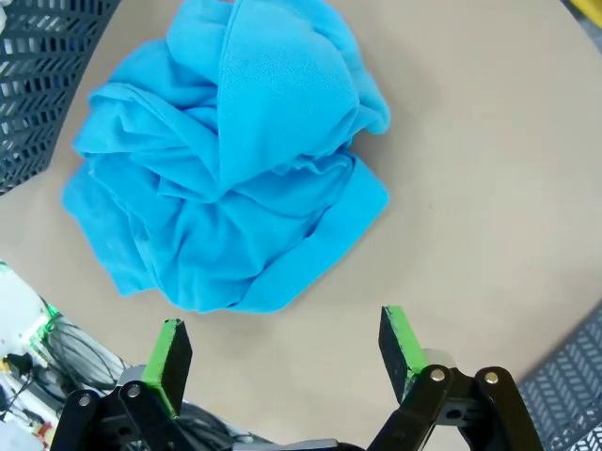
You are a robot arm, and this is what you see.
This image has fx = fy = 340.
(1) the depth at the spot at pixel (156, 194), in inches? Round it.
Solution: 10 inches
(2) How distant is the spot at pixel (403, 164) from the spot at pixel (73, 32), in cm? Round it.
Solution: 28 centimetres
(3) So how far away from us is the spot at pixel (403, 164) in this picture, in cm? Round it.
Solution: 25 centimetres
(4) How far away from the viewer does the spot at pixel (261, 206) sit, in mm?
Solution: 241 millimetres
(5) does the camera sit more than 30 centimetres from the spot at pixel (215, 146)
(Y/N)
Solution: N
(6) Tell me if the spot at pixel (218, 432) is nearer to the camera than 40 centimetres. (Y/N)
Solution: N
